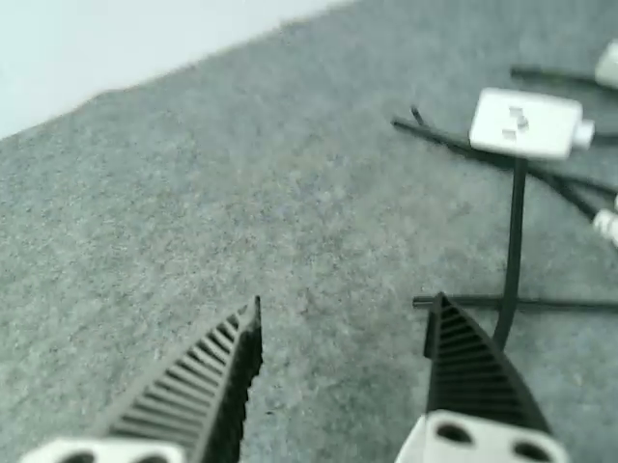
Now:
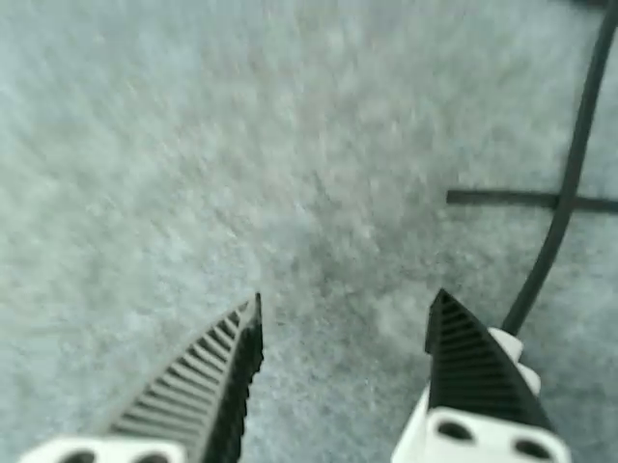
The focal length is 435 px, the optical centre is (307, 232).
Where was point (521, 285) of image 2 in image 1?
hidden
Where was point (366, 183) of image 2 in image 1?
[350, 297]
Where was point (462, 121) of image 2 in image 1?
[422, 247]
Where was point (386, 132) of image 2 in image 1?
[365, 258]
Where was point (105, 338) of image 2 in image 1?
hidden
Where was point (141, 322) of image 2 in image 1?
hidden
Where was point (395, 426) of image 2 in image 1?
out of view
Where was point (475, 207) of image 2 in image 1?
hidden
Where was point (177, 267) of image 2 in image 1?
hidden
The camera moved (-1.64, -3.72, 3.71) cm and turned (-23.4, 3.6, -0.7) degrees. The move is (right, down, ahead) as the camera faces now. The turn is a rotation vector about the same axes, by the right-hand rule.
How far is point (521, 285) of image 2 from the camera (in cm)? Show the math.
Match in image 1: hidden, so can't triangulate
Estimated depth ≈ 15.8 cm
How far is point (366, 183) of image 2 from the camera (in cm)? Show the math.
Match in image 1: (350, 297)
Lens distortion: small
Without the rotation = (350, 297) rotated by (23.4, -3.6, 0.7) degrees = (323, 117)
Shift in y = 117 - 183 = -66 px
Pixels from centre = 117 - 232 = -115 px
Depth = (focal length · move down - pixels from centre · move ahead) / shift = (435 · (-3.72) - (-115) · 3.71) / (-66) = (-1618.2 - (-426.65)) / (-66) = -1191.55 / (-66) = 18.1 cm
